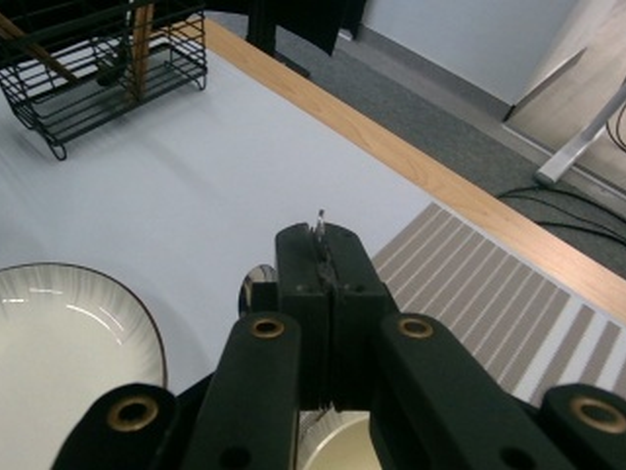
### If you measured straight from the surface at (218, 241) to the surface at (178, 120) with a ruler, what would you get (centimeters)? A rough figure will do. Say it as you would aloud.
eighteen centimetres

### Where along the depth axis is the surface at (353, 161), counting from the camera (centimeters)? A rough figure will do. Say it as you would aloud.
forty-eight centimetres

### Could you figure out which of the surface at (157, 314) and the surface at (151, 322) is farther away?
the surface at (157, 314)

### What is the true 3D distance from the surface at (151, 322) to the surface at (474, 71) (centimeters)? A rough figure will do. Say it as you would aloud.
one hundred seventy-five centimetres

